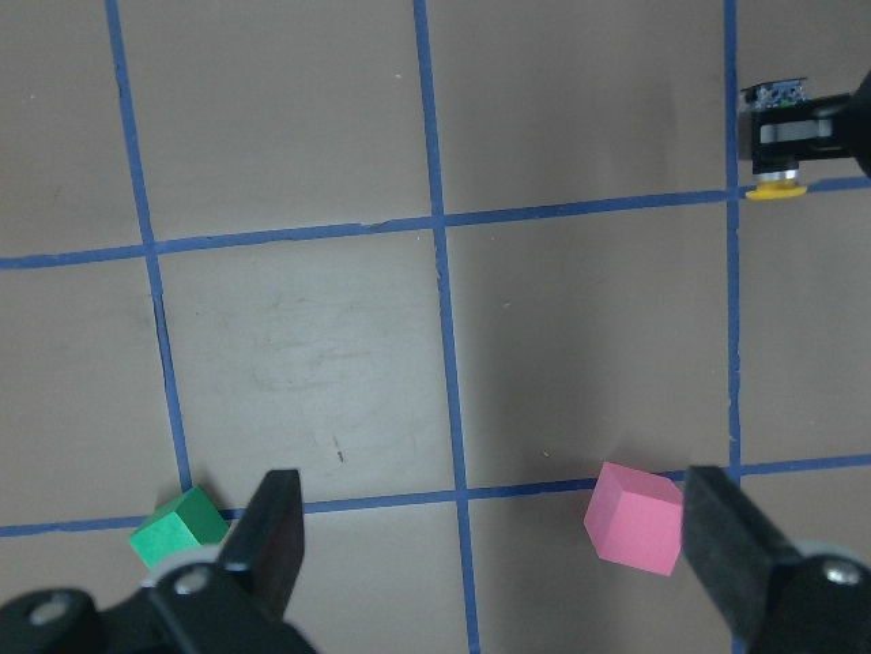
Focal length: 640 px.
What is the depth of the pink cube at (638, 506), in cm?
52.4
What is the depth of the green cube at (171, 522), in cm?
53.6
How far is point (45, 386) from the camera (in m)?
0.541
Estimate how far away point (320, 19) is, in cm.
48.9
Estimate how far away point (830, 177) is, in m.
0.510
